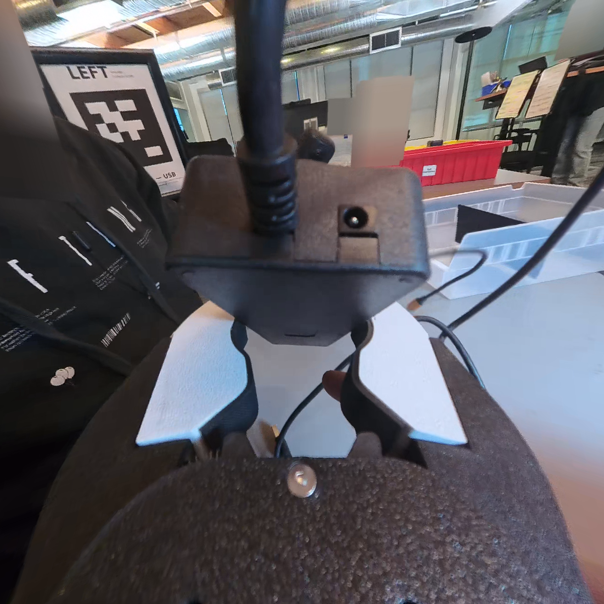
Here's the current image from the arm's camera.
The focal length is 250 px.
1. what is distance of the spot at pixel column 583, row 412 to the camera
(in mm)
Somewhere near 209mm.
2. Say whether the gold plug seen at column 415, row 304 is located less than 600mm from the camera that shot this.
Yes
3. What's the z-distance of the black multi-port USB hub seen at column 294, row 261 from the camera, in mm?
Depth: 45mm.
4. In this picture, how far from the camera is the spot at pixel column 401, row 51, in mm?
The depth is 4978mm.
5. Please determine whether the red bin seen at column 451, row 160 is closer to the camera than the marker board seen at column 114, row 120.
No
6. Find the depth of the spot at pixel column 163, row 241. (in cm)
Approximately 36.0cm.
